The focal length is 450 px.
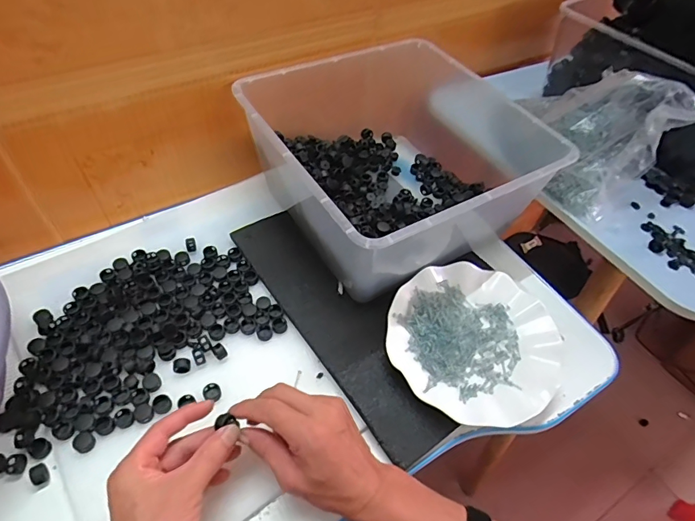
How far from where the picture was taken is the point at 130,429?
0.427m

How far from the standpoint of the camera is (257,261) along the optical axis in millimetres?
553

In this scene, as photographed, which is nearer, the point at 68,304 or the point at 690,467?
the point at 68,304

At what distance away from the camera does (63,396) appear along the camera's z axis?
437 mm

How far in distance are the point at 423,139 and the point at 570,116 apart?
21.2 centimetres

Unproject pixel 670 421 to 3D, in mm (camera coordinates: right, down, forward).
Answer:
(832, 416, 1164)

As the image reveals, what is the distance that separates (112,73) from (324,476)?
1.452 ft

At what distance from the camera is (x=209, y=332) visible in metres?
0.491

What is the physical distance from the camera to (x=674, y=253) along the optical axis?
1.769 feet

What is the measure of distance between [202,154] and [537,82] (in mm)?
548

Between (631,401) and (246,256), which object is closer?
(246,256)

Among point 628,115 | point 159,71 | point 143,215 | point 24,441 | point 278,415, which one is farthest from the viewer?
point 143,215

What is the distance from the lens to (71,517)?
1.280ft

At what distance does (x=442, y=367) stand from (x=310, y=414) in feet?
0.539

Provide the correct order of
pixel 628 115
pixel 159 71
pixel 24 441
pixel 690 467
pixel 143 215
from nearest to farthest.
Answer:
pixel 24 441 → pixel 159 71 → pixel 628 115 → pixel 143 215 → pixel 690 467

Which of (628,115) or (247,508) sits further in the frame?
(628,115)

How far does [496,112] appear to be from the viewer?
593mm

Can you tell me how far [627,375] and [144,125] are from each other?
1.247 metres

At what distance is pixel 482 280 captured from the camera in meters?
0.535

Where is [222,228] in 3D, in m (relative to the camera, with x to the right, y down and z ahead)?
(-0.161, -0.041, 0.581)

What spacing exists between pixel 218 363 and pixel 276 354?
61 mm

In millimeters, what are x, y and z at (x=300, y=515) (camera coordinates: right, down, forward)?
(-42, 229, 406)

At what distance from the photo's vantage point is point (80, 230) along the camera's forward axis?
1.884ft
